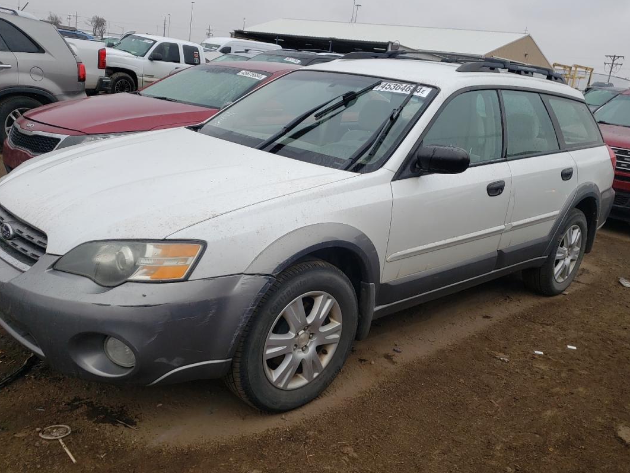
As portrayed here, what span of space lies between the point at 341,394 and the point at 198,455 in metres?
0.90

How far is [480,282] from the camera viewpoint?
4183 mm

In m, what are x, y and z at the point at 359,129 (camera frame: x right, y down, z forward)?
(0.26, -0.62, 3.46)

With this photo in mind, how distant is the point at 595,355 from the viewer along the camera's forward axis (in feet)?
13.5

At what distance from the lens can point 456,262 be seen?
376 centimetres

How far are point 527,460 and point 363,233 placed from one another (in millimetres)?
1347

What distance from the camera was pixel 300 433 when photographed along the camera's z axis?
2.88m

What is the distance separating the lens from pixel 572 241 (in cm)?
504

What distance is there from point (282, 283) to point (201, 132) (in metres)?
1.63

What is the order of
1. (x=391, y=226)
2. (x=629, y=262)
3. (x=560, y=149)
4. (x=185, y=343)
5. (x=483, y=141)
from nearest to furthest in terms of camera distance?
(x=185, y=343)
(x=391, y=226)
(x=483, y=141)
(x=560, y=149)
(x=629, y=262)

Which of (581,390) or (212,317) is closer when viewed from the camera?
(212,317)

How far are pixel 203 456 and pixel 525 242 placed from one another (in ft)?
9.18

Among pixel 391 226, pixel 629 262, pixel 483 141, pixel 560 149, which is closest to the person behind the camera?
pixel 391 226

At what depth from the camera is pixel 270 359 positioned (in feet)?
9.58

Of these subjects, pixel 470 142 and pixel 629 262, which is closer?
pixel 470 142

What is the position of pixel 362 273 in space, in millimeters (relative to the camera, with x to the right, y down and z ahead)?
(252, 194, 3165)

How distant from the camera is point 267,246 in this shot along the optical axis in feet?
8.70

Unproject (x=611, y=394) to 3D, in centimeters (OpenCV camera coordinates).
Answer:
(179, 95, 361)

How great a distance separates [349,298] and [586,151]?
9.65 ft

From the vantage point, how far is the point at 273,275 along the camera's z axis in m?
2.65

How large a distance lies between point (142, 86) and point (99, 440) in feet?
42.7

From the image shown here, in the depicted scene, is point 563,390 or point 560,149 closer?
point 563,390

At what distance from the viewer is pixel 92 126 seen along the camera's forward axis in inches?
215
